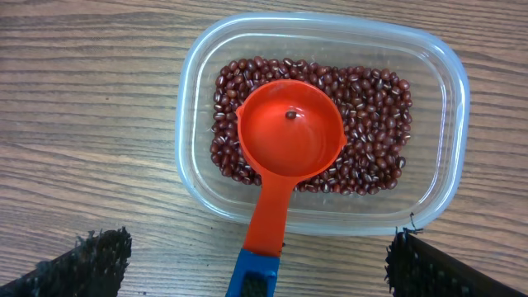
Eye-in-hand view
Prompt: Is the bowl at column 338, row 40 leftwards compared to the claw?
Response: No

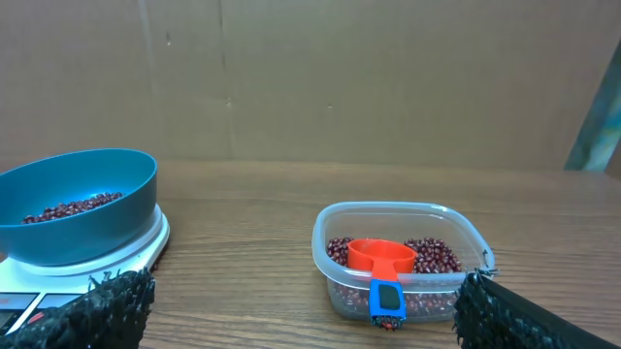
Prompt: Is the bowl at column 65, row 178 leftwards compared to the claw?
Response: Yes

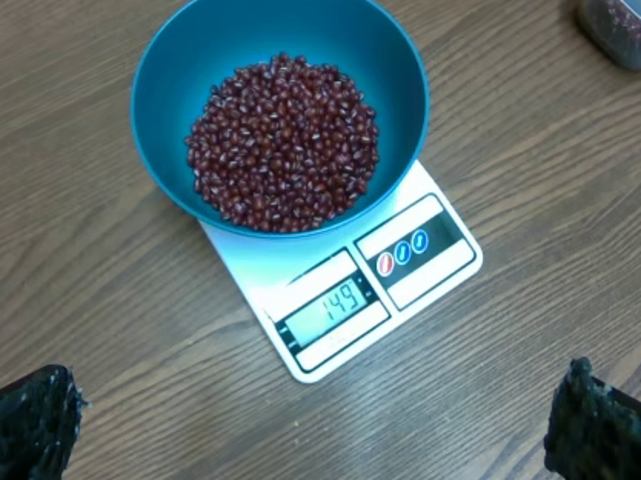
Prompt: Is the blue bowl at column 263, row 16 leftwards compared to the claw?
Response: Yes

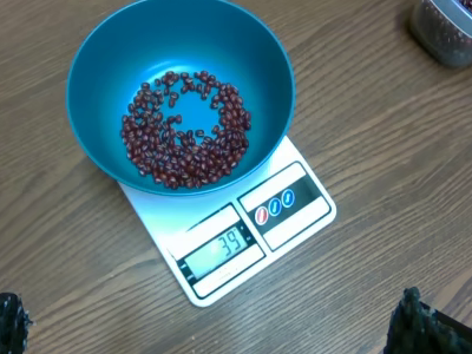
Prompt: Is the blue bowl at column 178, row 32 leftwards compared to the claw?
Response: Yes

